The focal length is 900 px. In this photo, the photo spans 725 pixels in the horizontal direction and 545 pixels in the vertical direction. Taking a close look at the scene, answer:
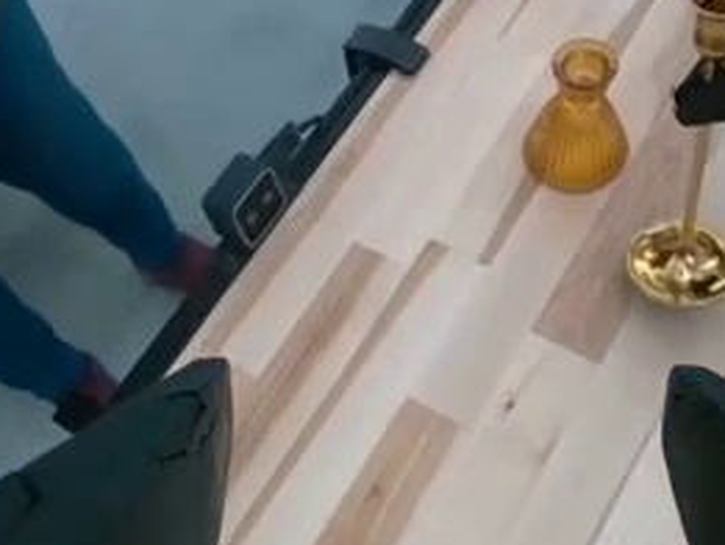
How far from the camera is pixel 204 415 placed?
0.300 ft

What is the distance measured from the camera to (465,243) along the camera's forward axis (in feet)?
1.93

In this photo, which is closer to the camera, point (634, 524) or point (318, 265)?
point (634, 524)

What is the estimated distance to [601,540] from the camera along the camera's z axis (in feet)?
1.64

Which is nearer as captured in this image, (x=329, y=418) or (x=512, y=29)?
(x=329, y=418)

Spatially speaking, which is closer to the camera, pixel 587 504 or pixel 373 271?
pixel 587 504

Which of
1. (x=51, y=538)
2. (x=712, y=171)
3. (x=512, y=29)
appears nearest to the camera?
(x=51, y=538)

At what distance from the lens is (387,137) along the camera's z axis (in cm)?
63.2

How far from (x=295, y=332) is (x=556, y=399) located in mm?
167

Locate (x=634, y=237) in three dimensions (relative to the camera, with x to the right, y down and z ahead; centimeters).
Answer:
(17.4, -2.2, 57.4)

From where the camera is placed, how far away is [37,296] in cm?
152.5

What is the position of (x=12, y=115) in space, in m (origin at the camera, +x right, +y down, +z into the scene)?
(-0.382, -0.172, 0.977)

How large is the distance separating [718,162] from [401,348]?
9.64 inches

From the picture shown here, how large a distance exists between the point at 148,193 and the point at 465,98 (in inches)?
30.77

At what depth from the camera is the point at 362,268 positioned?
588mm

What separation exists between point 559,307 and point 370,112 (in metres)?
0.20

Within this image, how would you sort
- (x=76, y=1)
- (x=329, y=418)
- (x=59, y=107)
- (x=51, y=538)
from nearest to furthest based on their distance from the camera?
(x=51, y=538) → (x=329, y=418) → (x=59, y=107) → (x=76, y=1)

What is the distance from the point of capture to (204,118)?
1654mm

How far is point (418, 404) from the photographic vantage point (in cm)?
54.4

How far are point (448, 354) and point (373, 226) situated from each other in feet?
0.34

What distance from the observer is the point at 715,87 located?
1.402ft

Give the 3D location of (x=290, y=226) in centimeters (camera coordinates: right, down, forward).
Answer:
(-4.8, -3.1, 60.8)

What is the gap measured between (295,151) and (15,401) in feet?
3.25
